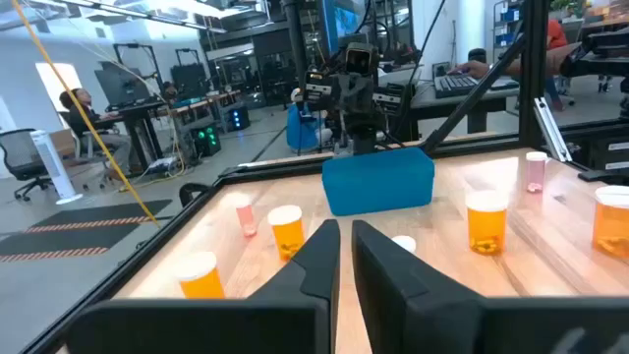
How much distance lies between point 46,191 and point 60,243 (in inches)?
98.60

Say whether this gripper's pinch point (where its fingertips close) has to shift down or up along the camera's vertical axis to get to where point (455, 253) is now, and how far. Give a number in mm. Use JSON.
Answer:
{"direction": "down", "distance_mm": 71}

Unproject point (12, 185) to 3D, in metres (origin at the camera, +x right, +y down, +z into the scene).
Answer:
(-4.439, 0.073, 4.589)

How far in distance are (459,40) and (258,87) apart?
3.05 meters

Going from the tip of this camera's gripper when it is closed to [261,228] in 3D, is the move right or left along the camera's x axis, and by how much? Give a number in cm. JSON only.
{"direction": "left", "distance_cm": 10.4}

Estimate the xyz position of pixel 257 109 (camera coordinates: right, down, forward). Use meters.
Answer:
(-1.052, -1.234, 5.562)

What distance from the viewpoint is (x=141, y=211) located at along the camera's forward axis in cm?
320.6

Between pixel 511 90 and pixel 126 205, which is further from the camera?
pixel 126 205

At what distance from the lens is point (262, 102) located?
5.31m

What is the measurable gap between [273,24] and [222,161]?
230.4 centimetres

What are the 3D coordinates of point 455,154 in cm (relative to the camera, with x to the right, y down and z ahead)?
(31.5, -5.8, 72.2)

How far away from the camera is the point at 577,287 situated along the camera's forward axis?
0.31 metres

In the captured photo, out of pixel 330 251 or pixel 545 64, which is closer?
pixel 330 251

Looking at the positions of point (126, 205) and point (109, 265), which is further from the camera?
point (126, 205)

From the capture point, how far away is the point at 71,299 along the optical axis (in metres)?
1.92

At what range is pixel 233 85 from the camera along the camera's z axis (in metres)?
5.15

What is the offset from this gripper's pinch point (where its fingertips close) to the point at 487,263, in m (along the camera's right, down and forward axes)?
(0.186, 0.076, 0.254)

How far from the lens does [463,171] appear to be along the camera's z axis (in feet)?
2.07

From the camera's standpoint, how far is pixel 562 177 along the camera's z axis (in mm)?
533

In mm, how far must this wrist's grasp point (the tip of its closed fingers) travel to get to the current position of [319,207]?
475

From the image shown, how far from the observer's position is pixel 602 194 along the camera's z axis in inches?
13.31

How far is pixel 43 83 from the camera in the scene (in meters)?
4.60

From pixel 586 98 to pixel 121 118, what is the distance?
5876mm

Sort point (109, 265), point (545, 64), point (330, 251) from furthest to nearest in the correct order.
point (109, 265), point (545, 64), point (330, 251)

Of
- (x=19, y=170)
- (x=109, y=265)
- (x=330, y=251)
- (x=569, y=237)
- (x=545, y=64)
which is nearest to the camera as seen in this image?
(x=330, y=251)

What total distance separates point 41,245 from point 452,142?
11.475 feet

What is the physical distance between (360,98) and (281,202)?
25.5 centimetres
